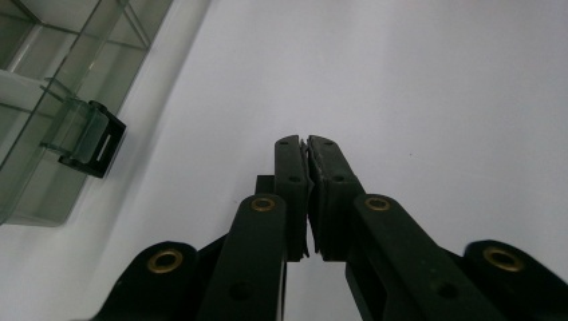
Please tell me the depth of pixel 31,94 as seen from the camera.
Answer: Around 4.5 inches.
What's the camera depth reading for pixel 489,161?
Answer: Around 5.5 inches.
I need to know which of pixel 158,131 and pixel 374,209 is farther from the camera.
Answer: Pixel 158,131.
